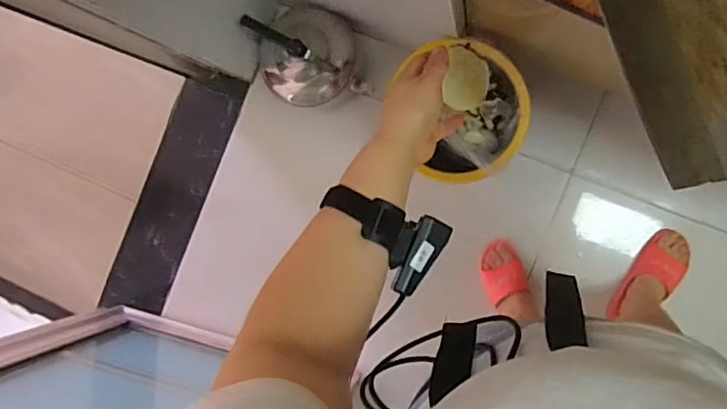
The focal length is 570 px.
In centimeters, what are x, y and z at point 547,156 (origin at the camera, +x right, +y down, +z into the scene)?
(43.1, -11.3, 129.4)

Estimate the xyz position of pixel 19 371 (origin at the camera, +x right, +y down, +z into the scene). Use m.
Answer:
(-0.740, 0.356, 1.286)

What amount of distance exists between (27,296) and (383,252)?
1.549 metres

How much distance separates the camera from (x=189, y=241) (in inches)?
61.56

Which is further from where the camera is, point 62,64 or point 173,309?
point 62,64

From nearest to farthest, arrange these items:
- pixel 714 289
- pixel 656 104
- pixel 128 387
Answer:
pixel 656 104
pixel 714 289
pixel 128 387

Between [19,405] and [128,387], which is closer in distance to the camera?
[19,405]

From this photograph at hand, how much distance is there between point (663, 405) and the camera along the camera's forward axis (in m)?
0.284

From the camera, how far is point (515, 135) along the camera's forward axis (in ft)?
3.527

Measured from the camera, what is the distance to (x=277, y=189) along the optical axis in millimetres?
1603

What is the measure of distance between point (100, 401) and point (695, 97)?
148.0cm

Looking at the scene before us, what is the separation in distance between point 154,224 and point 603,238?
3.844 feet

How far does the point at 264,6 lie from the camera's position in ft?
4.642

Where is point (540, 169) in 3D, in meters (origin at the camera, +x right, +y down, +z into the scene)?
(0.420, -0.084, 1.307)

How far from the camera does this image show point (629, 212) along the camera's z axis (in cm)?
126.6

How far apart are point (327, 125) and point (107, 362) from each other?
807mm

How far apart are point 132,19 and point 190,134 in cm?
40.4

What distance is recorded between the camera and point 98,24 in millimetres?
1138

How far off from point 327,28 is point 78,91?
0.892m

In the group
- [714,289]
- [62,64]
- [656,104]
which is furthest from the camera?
[62,64]

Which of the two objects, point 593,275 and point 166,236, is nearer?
point 593,275

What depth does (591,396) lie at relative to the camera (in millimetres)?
290

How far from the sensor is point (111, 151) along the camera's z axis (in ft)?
5.659
